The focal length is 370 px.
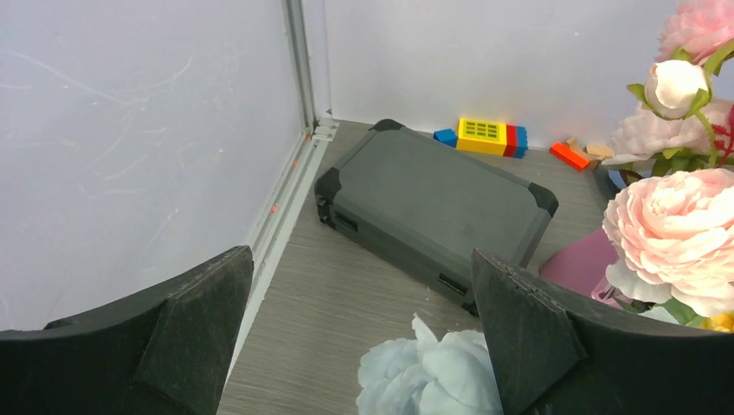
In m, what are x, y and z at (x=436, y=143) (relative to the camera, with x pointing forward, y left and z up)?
(0.639, -0.119, 0.112)

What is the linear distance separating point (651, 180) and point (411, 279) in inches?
16.28

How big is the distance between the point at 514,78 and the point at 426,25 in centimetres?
19.4

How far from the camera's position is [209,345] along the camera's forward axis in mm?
109

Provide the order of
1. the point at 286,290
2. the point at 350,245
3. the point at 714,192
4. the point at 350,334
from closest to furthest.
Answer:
the point at 714,192
the point at 350,334
the point at 286,290
the point at 350,245

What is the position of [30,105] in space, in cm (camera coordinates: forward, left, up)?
(27.7, 25.2, 7.7)

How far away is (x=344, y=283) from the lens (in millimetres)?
588

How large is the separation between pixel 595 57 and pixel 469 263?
1.465 feet

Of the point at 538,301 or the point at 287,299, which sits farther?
the point at 287,299

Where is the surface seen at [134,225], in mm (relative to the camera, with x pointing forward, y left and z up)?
(397, 248, -18)

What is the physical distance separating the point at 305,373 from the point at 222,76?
1.384ft

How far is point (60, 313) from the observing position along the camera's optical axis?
0.328 metres

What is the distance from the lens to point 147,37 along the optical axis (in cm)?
37.4

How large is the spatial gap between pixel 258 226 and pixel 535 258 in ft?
1.583

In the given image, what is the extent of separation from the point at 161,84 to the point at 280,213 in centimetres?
32.9

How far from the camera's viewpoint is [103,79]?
0.333 metres

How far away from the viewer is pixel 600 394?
2.66 inches

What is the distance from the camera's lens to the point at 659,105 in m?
0.185

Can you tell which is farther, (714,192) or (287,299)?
(287,299)

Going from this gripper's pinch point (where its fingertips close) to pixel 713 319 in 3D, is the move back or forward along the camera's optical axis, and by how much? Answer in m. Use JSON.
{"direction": "forward", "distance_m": 0.030}

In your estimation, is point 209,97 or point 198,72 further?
point 209,97

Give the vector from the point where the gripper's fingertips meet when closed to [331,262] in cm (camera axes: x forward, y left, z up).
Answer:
(46.2, 5.4, -7.0)

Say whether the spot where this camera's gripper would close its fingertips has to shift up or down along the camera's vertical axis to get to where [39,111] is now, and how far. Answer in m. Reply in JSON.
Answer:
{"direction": "up", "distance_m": 0.092}

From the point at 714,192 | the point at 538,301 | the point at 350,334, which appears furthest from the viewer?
the point at 350,334

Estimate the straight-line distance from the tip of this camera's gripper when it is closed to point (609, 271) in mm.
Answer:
155

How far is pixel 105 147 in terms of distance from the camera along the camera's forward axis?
34.7 cm

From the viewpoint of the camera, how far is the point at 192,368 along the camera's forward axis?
9.9 cm
